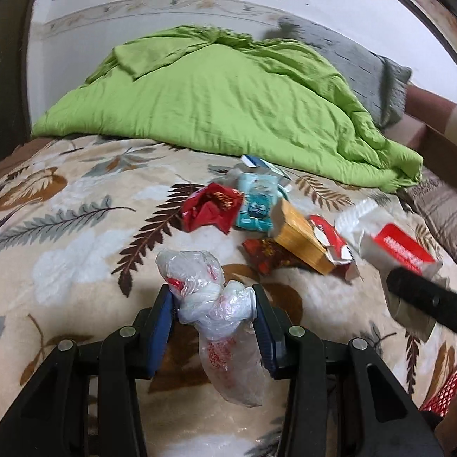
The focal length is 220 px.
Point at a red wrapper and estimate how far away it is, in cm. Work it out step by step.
Pixel: (214, 205)
Edge pixels: (185, 201), (235, 218)
Span in pixels = sqrt((235 - 185)^2 + (218 - 201)^2) = 53 px
Actual span: about 6.8 cm
Depth = focal length * actual span / span in pixels = 220 * 6.8 / 53 = 28.2 cm
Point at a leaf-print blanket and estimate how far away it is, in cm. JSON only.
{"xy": [60, 245], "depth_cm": 21.0}
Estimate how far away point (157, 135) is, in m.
0.458
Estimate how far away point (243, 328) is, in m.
0.100
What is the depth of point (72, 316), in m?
0.149
